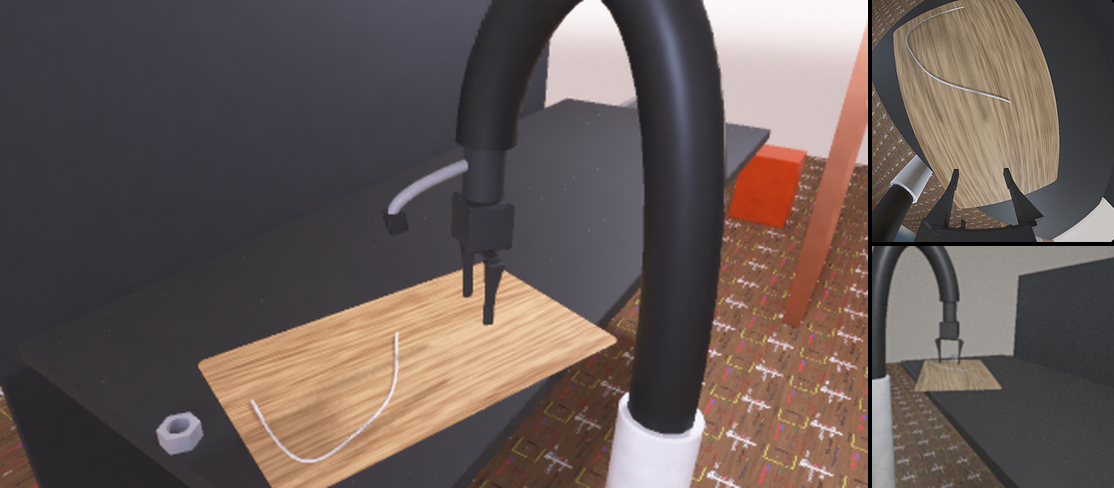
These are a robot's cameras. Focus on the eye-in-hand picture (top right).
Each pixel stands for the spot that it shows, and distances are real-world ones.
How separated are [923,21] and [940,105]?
7.19 inches

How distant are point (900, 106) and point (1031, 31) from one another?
29.3 centimetres

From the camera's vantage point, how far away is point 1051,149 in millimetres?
215

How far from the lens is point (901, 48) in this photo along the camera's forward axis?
0.130 metres

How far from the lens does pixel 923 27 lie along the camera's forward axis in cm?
12.7

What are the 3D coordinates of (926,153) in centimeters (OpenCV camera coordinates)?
(-13.0, 6.5, 18.3)

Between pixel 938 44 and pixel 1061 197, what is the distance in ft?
1.786

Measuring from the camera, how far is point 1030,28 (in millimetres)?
156

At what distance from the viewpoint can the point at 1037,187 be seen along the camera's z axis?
0.238 meters

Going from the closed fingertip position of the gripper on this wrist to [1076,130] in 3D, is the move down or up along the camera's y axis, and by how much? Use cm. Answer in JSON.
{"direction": "up", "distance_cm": 5.2}

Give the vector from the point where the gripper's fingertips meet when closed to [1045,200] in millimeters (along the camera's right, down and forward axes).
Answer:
(190, 174, 115)

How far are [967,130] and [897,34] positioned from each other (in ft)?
0.874

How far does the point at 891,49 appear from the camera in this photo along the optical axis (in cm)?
12.5

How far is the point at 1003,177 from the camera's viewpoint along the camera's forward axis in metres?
0.215

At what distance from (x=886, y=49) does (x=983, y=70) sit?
22.7 centimetres

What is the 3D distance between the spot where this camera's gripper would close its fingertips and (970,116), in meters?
0.089

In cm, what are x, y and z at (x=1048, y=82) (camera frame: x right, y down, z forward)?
(10.5, -7.2, 18.3)

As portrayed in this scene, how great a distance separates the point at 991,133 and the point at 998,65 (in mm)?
116

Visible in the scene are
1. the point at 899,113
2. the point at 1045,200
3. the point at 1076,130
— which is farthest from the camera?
the point at 1045,200

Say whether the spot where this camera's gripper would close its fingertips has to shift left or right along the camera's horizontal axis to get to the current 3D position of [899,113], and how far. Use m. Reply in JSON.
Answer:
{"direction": "left", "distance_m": 0.164}

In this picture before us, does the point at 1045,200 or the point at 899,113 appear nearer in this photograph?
the point at 899,113

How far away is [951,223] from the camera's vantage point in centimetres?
153.3

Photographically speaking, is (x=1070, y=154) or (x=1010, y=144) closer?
(x=1010, y=144)

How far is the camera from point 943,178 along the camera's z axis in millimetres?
199

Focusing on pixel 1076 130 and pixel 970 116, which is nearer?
pixel 970 116

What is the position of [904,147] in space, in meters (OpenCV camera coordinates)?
(-1.126, 0.348, 1.070)

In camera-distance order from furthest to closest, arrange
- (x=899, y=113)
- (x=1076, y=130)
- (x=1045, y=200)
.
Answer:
(x=1045, y=200) > (x=1076, y=130) > (x=899, y=113)
